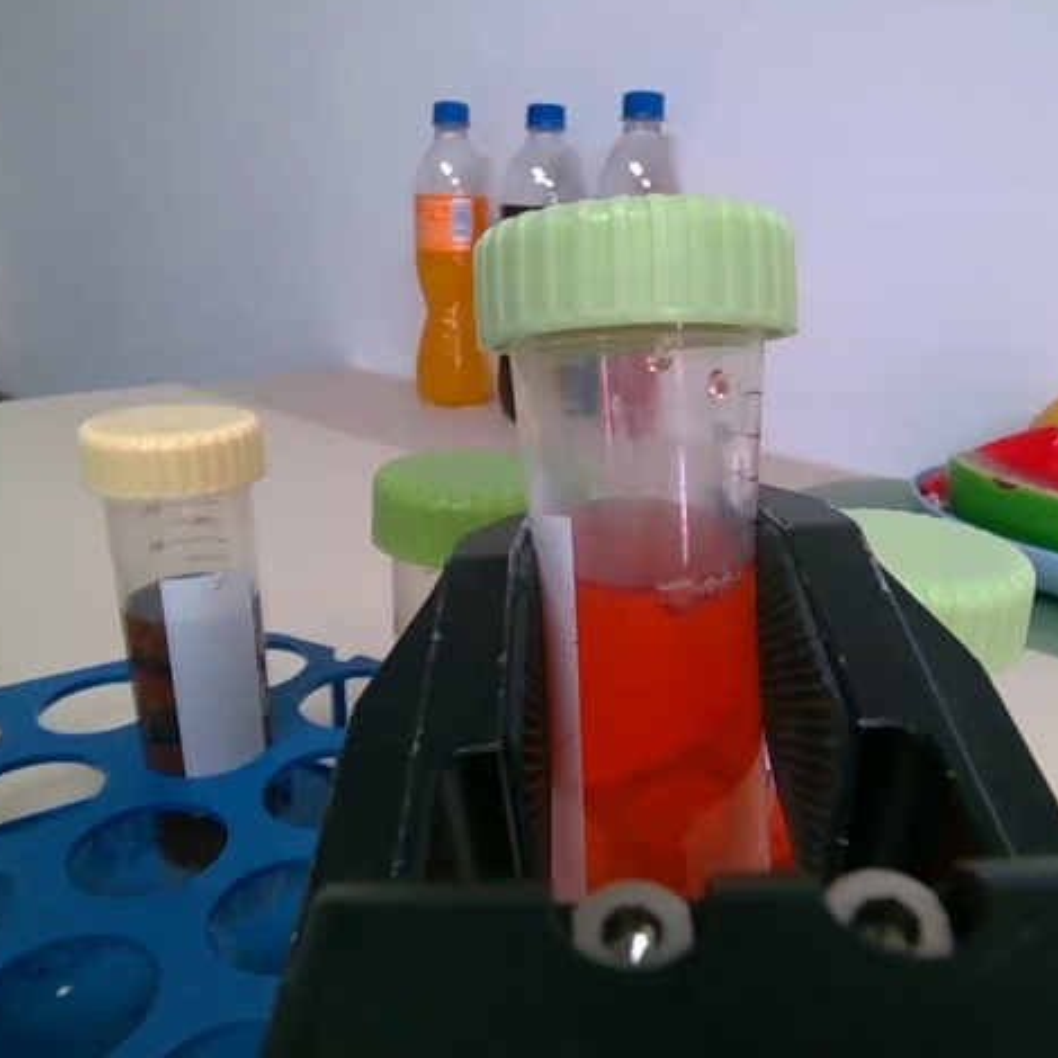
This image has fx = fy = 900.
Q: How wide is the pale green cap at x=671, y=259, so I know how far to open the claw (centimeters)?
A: 1.1 centimeters
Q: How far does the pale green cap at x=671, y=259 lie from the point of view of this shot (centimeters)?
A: 7.6 centimeters
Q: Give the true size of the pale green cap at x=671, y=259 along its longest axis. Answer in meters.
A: 0.030 meters
